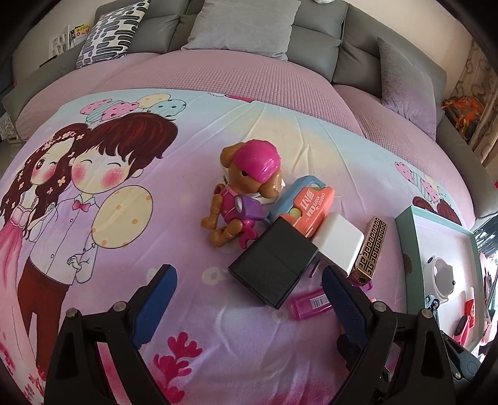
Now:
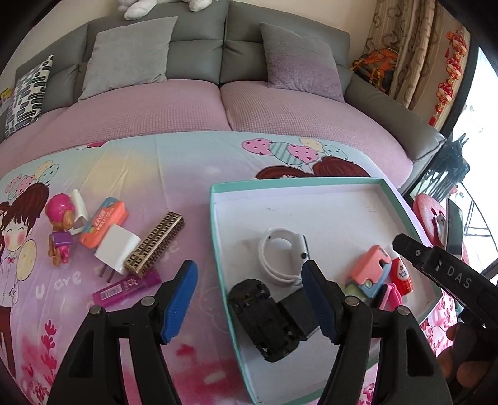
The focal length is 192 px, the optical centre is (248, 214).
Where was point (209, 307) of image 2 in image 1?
hidden
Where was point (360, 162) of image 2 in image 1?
[456, 211]
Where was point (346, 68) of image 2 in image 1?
[439, 106]
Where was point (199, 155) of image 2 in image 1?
[371, 163]
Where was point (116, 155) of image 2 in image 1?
[282, 122]
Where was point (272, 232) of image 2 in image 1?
[437, 260]
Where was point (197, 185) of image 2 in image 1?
[381, 195]
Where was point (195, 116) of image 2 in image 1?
[340, 114]
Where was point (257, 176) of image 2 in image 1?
[413, 203]
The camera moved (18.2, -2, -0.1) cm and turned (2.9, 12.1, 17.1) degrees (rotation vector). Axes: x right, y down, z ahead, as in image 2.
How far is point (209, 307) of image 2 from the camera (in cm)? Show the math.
Match in image 1: hidden, so can't triangulate
Depth ~ 15.7 cm
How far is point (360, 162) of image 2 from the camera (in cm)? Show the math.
Match in image 1: (456, 211)
Lens distortion: too large to triangulate
Depth ~ 35.4 cm
